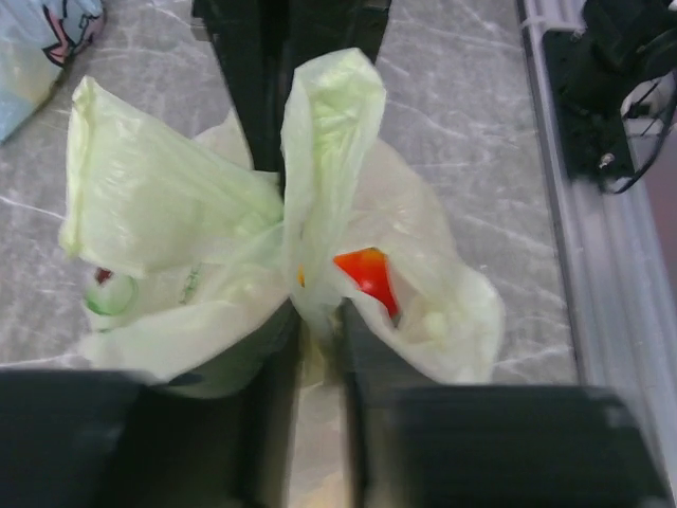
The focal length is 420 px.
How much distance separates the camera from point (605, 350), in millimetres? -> approximately 367mm
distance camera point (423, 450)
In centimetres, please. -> approximately 3.0cm
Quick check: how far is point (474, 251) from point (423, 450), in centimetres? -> approximately 39.2cm
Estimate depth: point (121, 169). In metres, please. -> approximately 0.119m
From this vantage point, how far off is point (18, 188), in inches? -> approximately 16.7in
